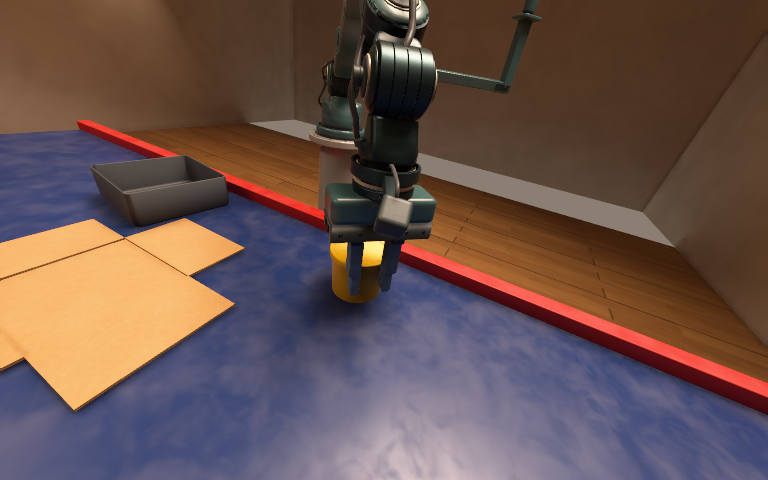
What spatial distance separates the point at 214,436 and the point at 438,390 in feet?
0.69

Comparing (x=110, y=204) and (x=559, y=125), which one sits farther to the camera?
(x=559, y=125)

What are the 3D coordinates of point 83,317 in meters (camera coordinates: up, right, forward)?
(-0.085, -0.329, 0.303)

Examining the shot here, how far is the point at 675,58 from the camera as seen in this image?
313.8cm

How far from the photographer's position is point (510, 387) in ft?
1.02

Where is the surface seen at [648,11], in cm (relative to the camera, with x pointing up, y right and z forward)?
(255.0, 295.1, 309.0)

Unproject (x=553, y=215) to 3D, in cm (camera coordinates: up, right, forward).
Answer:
(28.1, 194.7, 318.1)

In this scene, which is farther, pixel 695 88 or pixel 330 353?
pixel 695 88

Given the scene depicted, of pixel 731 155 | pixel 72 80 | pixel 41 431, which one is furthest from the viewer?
pixel 72 80

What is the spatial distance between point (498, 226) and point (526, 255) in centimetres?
49.2

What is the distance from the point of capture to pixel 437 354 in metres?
0.33

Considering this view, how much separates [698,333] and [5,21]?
19.524ft

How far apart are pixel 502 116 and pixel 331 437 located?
15.505ft

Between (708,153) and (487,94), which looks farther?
(487,94)

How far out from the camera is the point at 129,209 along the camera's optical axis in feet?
1.45

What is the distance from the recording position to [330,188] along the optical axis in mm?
274

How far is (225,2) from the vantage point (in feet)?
12.93

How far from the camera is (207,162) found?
9.799 feet

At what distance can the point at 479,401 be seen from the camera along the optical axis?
0.29m

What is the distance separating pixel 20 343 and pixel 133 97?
14.969ft

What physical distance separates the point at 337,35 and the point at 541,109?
4238mm

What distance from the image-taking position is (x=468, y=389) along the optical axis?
301mm

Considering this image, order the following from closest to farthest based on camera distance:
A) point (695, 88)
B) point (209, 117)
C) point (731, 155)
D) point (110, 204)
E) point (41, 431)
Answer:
point (41, 431) → point (110, 204) → point (731, 155) → point (695, 88) → point (209, 117)
